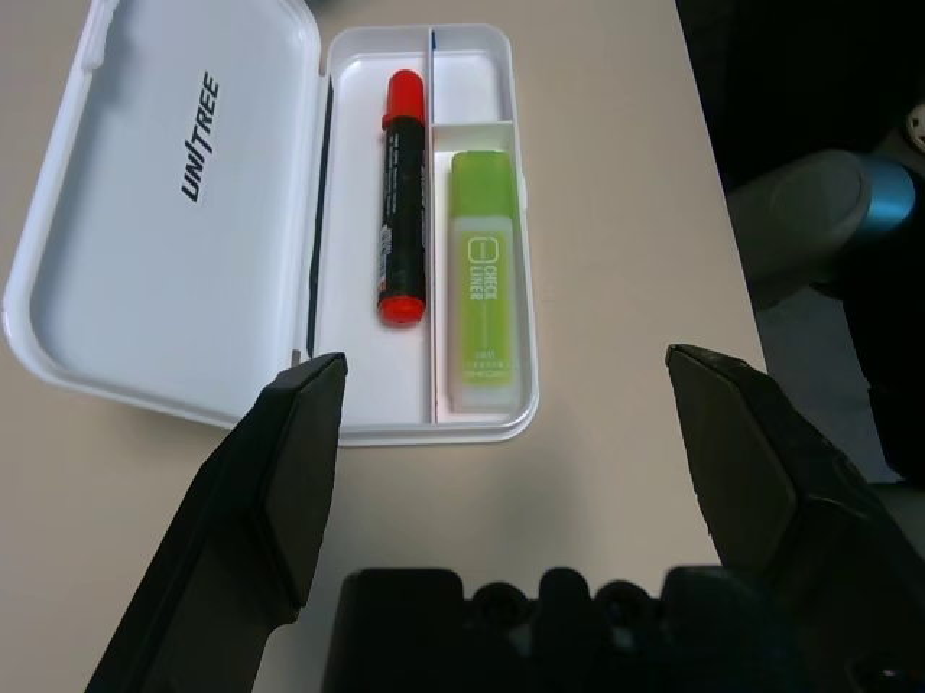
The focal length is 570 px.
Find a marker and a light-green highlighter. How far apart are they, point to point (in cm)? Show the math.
Marker: pixel (402, 256), depth ≈ 21.9 cm
Light-green highlighter: pixel (483, 201), depth ≈ 23.8 cm
Difference across the image ≈ 4.1 cm
Depth difference = 23.8 − 21.9 = 1.9 cm
Distance = √(difference across the image² + depth difference²) = √(4.1² + 1.9²) = 4.5 cm
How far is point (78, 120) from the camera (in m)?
0.147
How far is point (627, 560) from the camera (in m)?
0.190
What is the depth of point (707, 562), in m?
0.190
